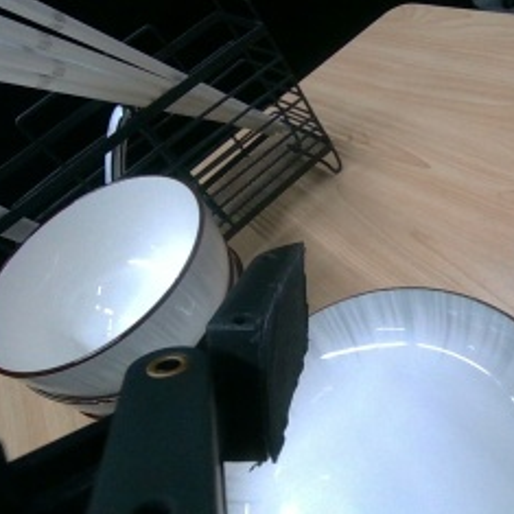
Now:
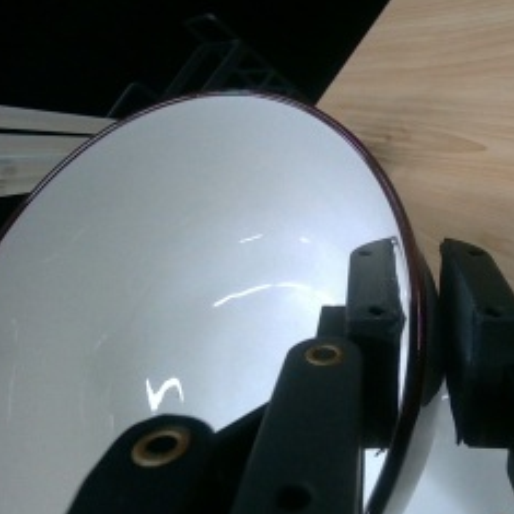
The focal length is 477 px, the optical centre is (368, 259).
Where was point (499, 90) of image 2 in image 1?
[449, 126]
